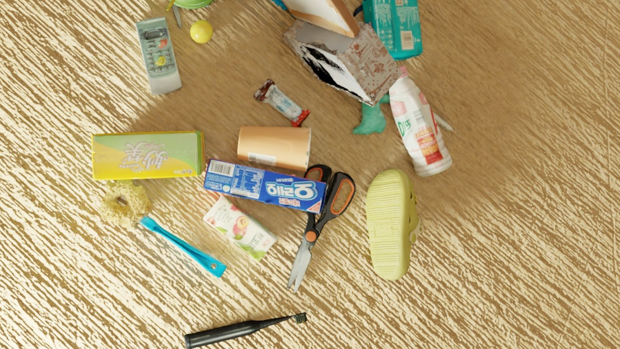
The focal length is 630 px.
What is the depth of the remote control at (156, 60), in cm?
111.7
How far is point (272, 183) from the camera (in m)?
1.058
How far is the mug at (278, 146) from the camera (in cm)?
109.9
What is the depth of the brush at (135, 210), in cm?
108.6
